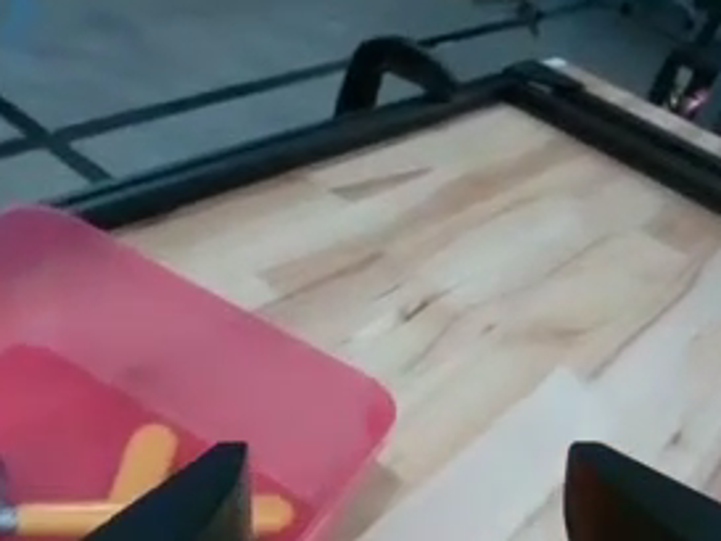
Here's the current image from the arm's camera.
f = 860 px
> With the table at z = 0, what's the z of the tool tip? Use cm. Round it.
The tips are 20 cm up.
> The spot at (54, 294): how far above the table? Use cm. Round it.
It's 4 cm up.
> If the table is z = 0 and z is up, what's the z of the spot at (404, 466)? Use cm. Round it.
Its height is 0 cm.
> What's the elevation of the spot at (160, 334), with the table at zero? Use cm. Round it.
It's 5 cm up.
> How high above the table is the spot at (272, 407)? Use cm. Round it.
Its height is 4 cm.
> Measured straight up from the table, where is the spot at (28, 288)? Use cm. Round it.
Its height is 4 cm.
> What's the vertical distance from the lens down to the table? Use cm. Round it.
The camera is at 27 cm.
